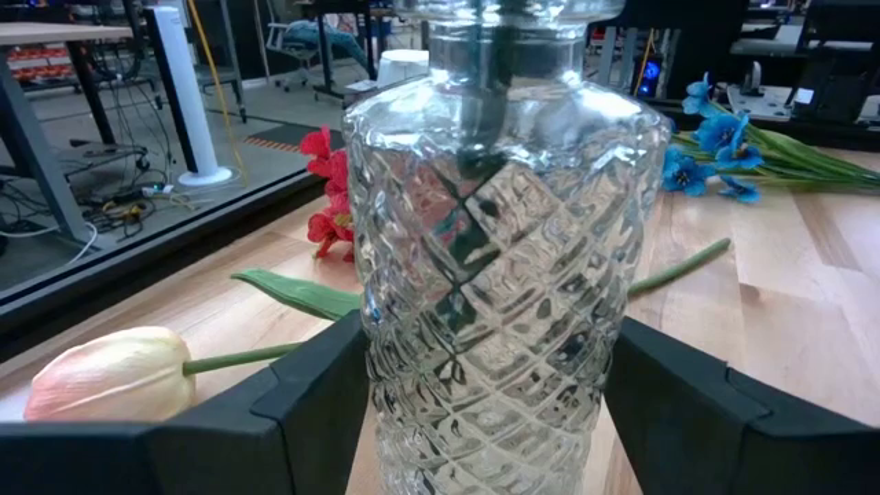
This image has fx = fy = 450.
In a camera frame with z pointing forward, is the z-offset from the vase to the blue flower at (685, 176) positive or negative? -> positive
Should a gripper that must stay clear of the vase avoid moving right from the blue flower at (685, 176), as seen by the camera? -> no
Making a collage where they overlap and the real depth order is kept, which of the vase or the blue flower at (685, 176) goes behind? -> the blue flower
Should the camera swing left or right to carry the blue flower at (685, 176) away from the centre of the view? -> left
